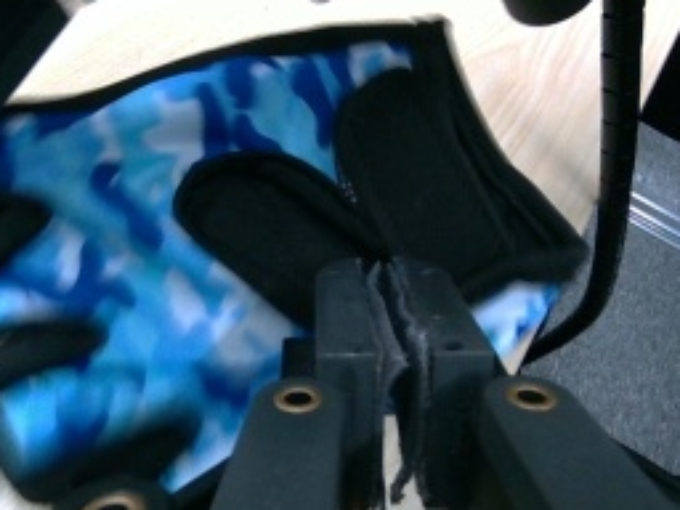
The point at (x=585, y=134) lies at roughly 239 millimeters from the camera.
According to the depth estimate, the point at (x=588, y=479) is 56 millimeters from the camera.
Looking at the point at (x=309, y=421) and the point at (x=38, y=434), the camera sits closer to the point at (x=309, y=421).
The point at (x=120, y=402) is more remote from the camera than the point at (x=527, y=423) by 70 millimeters.
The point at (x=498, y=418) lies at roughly 66 millimeters from the camera.
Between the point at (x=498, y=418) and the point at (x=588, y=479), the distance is 12 millimeters.
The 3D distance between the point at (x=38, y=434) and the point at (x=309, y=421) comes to 92 millimeters.
